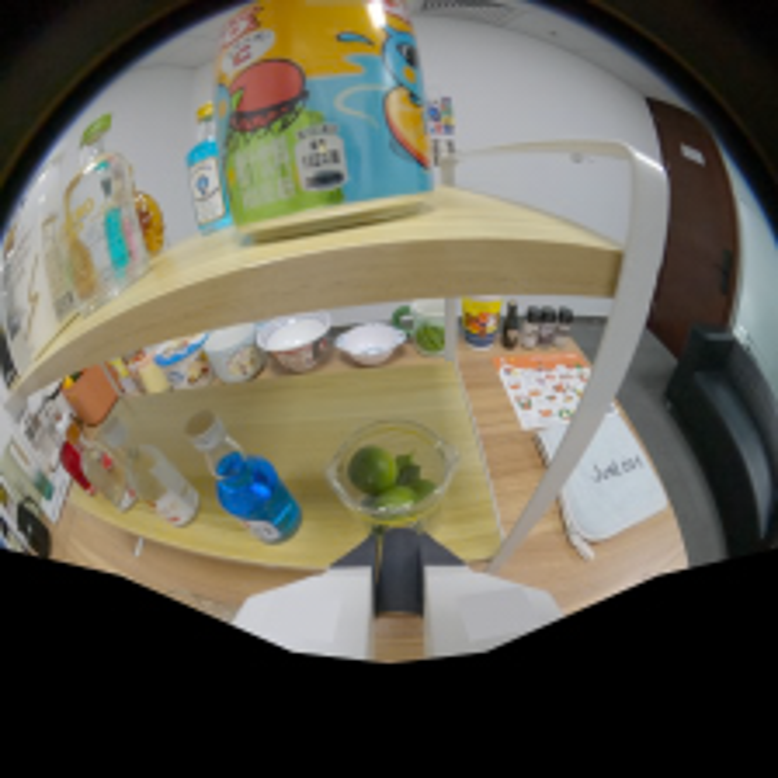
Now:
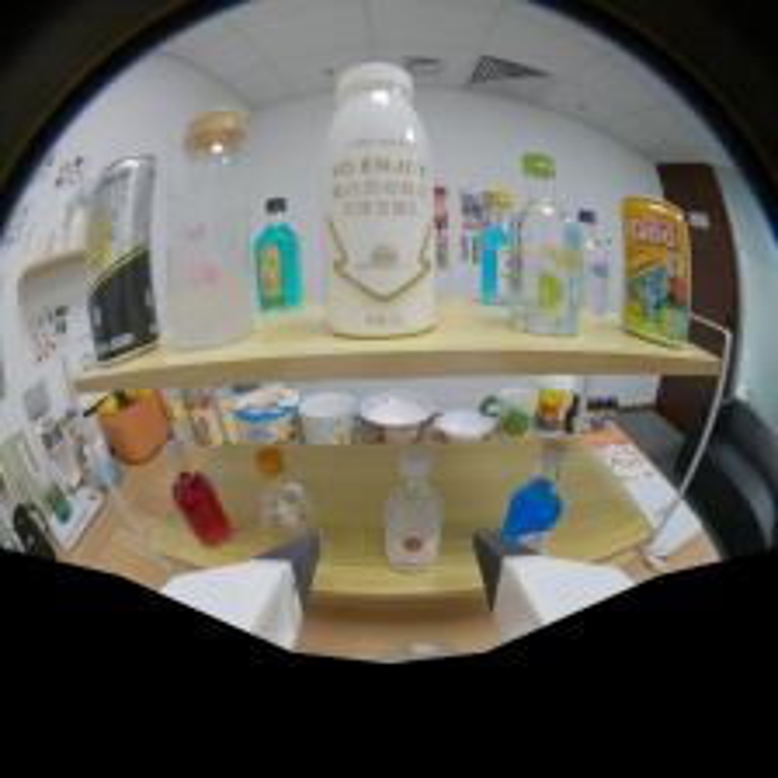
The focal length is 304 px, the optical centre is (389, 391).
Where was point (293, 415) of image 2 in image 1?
[199, 352]
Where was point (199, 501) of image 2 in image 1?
[70, 462]
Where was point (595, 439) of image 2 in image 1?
[539, 358]
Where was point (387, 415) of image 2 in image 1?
[284, 338]
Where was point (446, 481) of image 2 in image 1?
[247, 427]
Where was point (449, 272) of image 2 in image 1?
hidden
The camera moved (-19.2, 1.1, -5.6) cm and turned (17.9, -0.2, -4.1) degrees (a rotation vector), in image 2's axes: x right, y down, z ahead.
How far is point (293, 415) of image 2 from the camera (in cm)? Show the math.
Same point in image 1: (199, 352)
Lens distortion: too large to triangulate
Depth ≈ 59.2 cm
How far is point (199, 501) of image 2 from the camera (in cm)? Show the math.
Same point in image 1: (70, 462)
Lens distortion: too large to triangulate
Depth ≈ 18.8 cm
